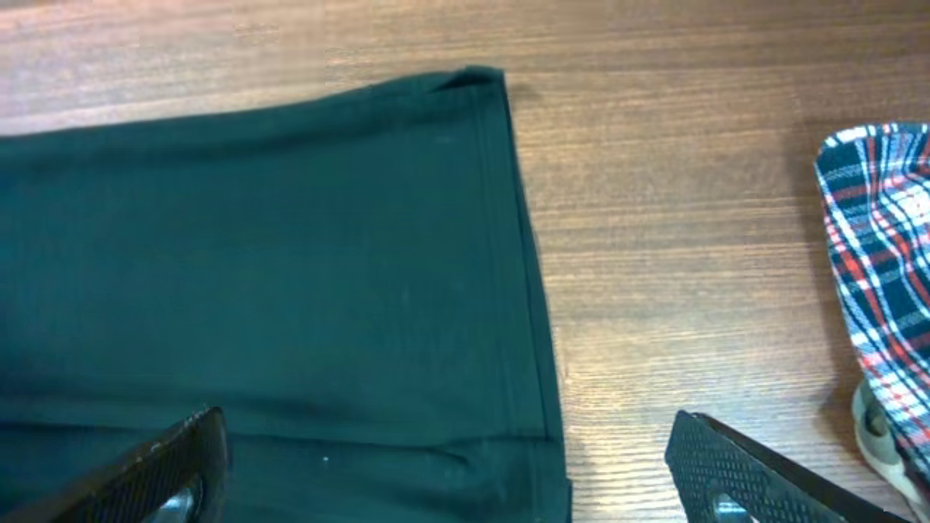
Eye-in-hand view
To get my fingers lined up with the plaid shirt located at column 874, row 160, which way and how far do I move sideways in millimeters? right by 235 mm
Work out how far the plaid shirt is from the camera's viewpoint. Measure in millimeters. approximately 266 mm
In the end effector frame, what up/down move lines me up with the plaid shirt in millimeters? up by 12 mm
